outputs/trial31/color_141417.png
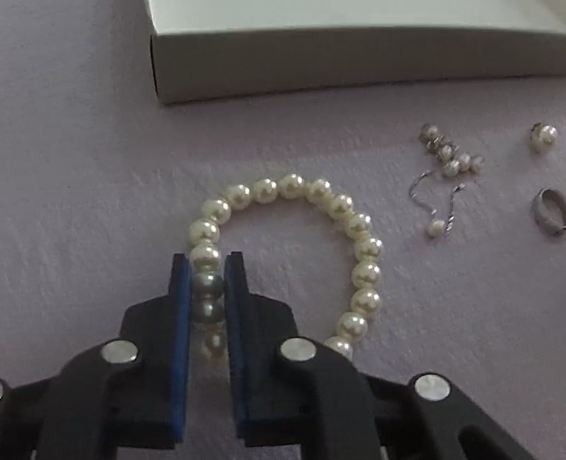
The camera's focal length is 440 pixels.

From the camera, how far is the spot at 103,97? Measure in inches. 6.6
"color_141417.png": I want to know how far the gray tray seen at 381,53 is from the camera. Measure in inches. 6.8
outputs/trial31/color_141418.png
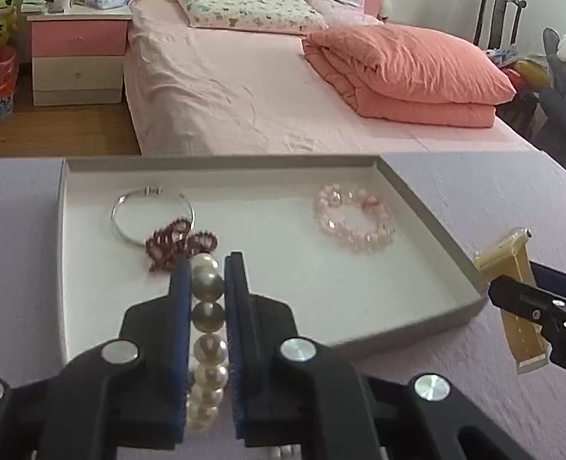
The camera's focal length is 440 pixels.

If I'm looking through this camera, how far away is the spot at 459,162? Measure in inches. 23.6
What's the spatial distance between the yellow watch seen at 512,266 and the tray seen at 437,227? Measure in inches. 6.8
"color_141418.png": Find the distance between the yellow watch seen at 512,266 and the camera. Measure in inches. 9.2
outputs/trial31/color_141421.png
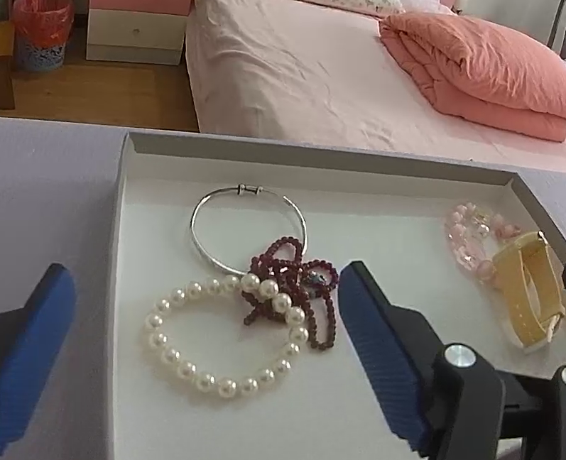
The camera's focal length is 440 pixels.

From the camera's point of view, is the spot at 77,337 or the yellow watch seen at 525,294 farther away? yellow watch seen at 525,294
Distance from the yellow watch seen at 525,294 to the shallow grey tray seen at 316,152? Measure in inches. 6.7
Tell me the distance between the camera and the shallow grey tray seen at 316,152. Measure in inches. 11.3
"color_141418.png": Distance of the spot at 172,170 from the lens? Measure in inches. 15.2
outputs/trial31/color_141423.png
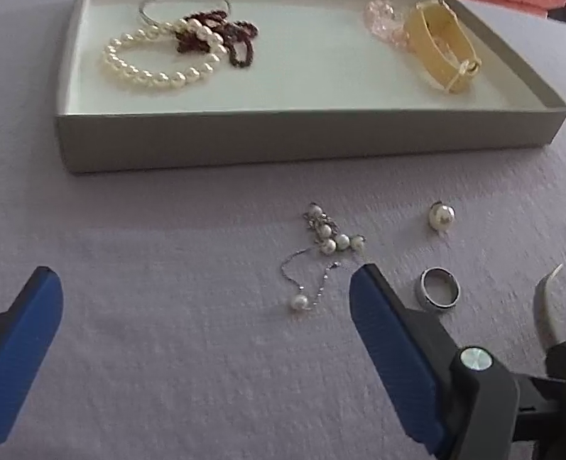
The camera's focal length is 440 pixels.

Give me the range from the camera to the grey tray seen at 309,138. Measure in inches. 8.1
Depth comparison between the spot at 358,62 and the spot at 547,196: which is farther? spot at 358,62
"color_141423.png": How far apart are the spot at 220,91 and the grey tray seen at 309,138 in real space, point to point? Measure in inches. 2.8
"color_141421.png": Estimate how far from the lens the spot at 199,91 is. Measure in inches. 55.8
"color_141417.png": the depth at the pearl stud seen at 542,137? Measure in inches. 7.2
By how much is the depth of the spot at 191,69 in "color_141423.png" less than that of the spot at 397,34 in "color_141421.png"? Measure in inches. 48.3
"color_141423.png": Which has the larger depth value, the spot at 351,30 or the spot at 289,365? spot at 351,30
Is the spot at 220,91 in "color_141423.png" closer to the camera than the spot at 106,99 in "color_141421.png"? Yes
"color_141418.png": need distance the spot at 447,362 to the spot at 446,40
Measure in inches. 58.6
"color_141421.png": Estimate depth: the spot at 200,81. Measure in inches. 55.0
